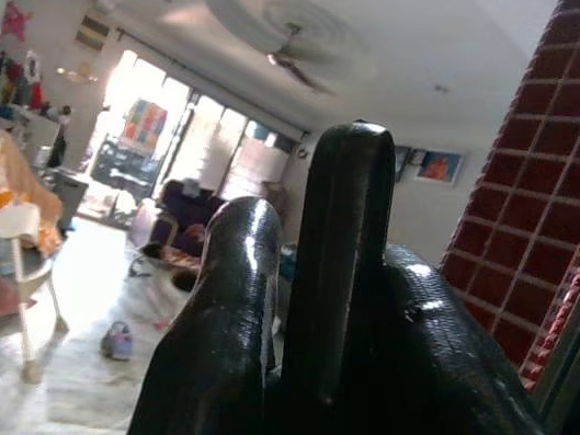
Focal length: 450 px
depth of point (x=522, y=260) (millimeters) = 524
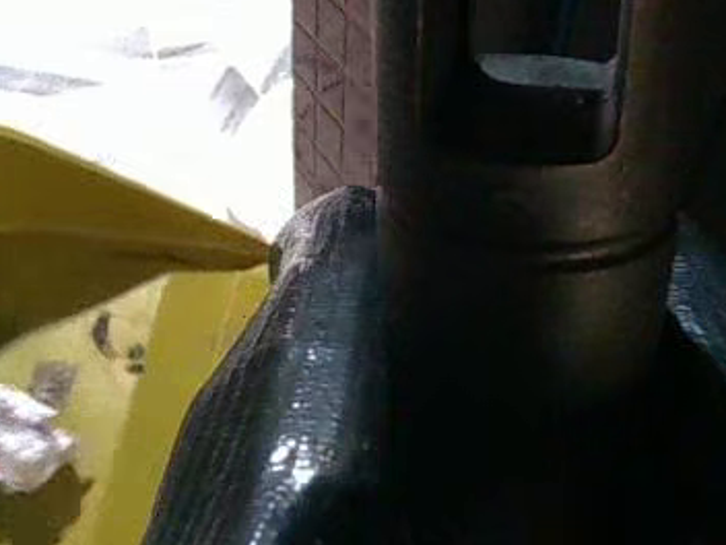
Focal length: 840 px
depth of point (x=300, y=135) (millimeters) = 772
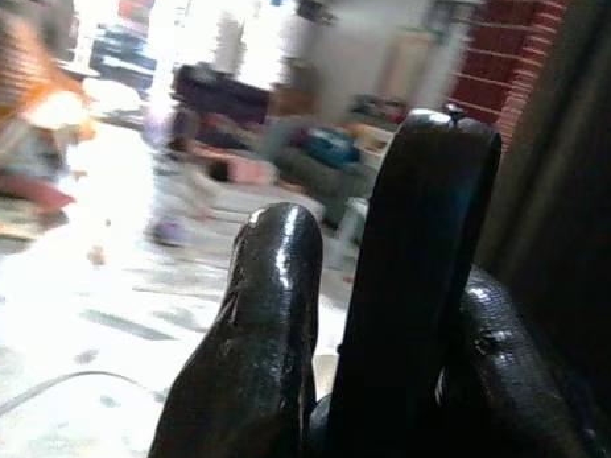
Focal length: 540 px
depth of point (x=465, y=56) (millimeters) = 1006
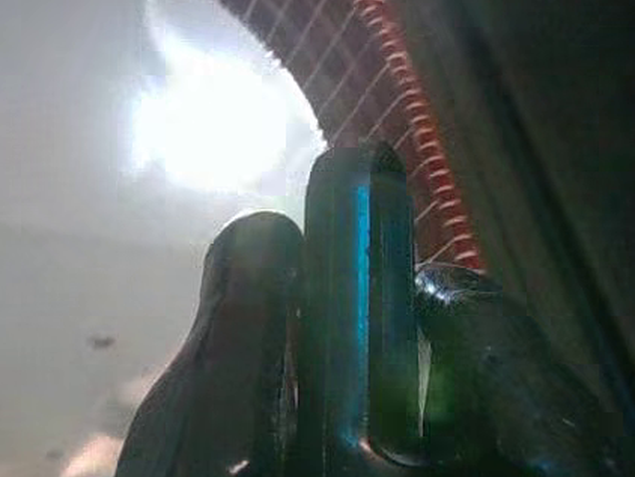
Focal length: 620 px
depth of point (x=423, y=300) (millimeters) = 85
